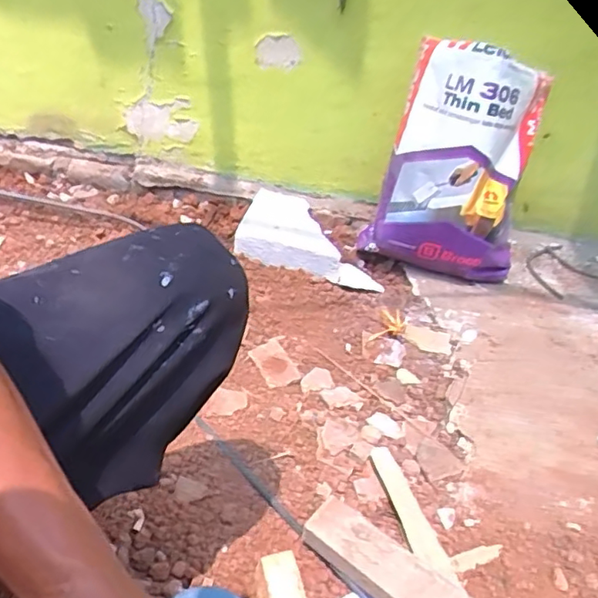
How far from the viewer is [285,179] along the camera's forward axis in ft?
4.849

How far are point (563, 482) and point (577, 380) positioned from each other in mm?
244

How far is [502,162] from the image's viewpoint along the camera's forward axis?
3.715ft

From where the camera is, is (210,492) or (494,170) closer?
(210,492)

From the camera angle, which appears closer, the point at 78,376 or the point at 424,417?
the point at 78,376

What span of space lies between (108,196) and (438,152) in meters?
0.821

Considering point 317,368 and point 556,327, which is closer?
point 317,368

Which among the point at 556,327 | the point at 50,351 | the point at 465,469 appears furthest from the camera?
the point at 556,327

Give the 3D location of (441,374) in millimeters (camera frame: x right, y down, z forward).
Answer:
(251, 132, 1022)

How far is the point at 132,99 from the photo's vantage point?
1407 millimetres

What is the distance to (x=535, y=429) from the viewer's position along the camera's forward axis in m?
0.914

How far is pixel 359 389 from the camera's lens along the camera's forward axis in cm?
96.3

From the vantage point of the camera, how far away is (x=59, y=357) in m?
0.367

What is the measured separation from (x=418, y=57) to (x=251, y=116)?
1.430ft

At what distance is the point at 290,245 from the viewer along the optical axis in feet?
4.036

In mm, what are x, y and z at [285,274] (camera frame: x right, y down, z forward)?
(-29, -51, 1230)

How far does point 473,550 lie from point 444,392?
0.294 m

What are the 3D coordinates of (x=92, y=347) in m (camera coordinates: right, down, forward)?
(-0.135, 0.032, 0.380)

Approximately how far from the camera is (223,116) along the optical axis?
1.423 meters

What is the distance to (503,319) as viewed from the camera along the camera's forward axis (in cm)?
115.2

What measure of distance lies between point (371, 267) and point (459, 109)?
39.4 centimetres

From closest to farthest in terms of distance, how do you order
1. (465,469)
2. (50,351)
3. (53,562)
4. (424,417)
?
(53,562)
(50,351)
(465,469)
(424,417)

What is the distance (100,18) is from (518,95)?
0.929 m
